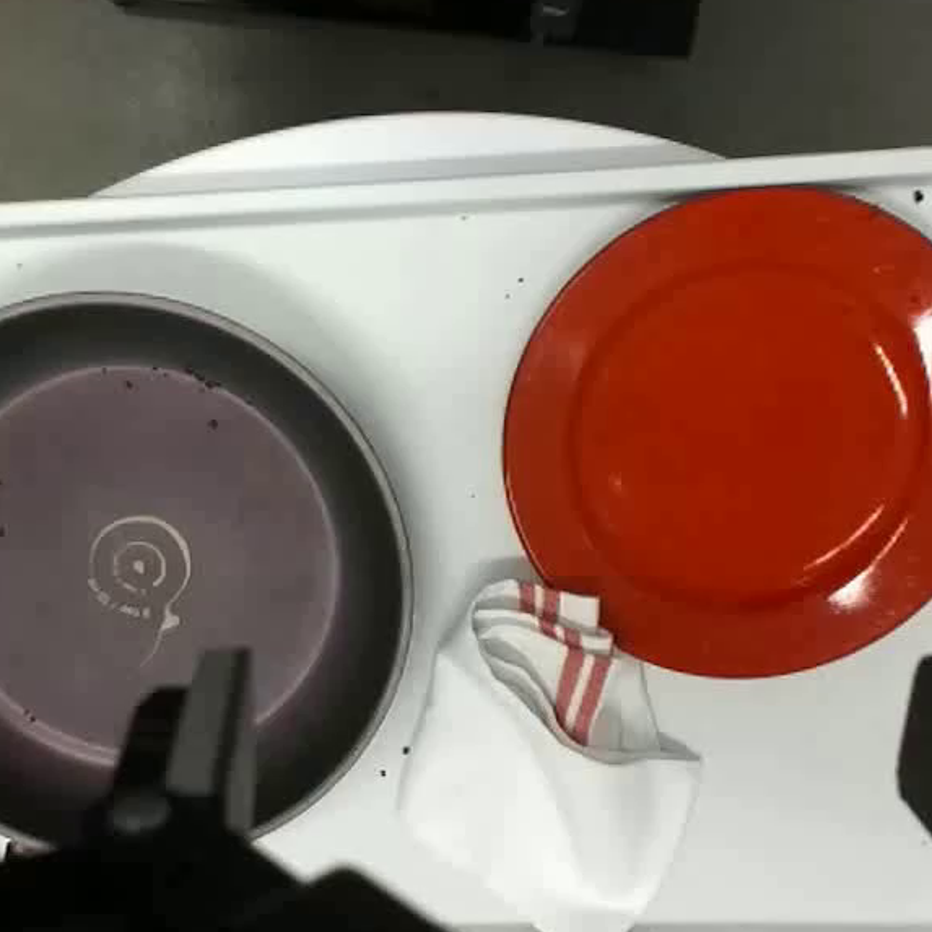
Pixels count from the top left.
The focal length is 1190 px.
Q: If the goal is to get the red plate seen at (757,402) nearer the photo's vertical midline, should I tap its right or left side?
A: right
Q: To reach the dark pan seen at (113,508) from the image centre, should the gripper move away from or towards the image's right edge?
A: away from
